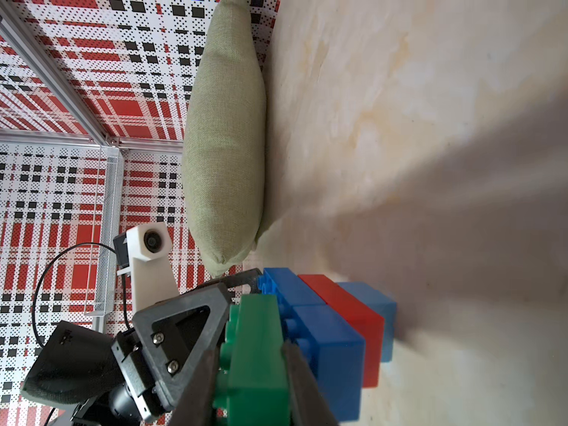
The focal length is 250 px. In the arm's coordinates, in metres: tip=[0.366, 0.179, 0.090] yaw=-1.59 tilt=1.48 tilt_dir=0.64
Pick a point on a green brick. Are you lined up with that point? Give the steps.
Green brick: pixel (255, 383)
Spot straight below the gripper: (447, 367)
Gap right in the image ≈ 0.027 m (measured in the arm's xy plane; from this camera angle, the point appears left of the landing spot)
Gap up in the image ≈ -0.002 m
Image right, in the arm's axes = (cos(yaw), sin(yaw)) = (cos(-1.59), sin(-1.59)) = (-0.019, -1.000)
Image up, in the arm's axes = (-sin(yaw), cos(yaw)) = (1.000, -0.019)
Move = gap right · image right + gap up · image up = 0.027 · (-0.019, -1.000) + (-0.002) · (1.000, -0.019) = (-0.003, -0.027) m
Goal = tip + move = (0.366, 0.179) + (-0.003, -0.027) = (0.363, 0.152) m
Length of the move = √((-0.003)² + (-0.027)²) = 0.027 m
Lined up (within 0.02 m)? 0.027 ≥ 0.02, so no
